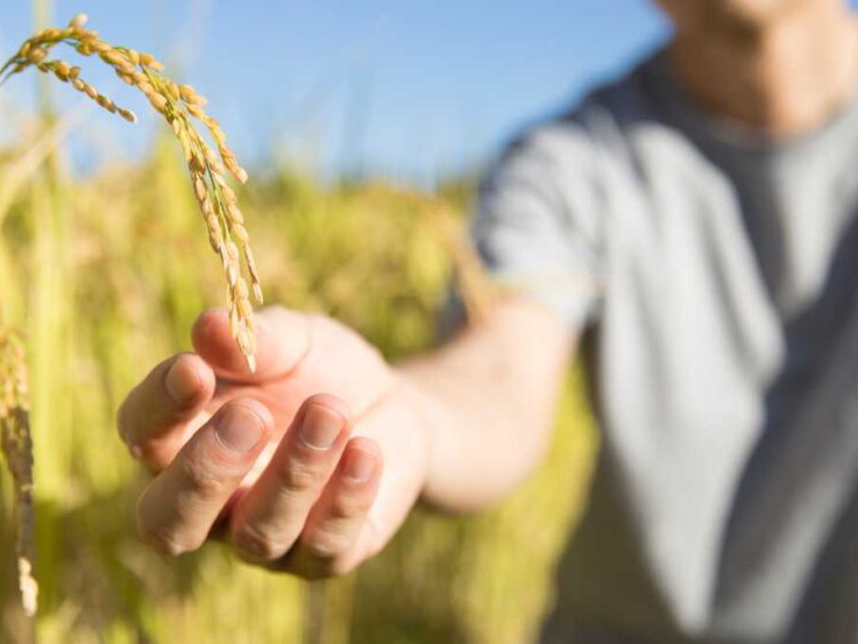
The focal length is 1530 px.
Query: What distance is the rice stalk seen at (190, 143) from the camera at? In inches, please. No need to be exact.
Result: 20
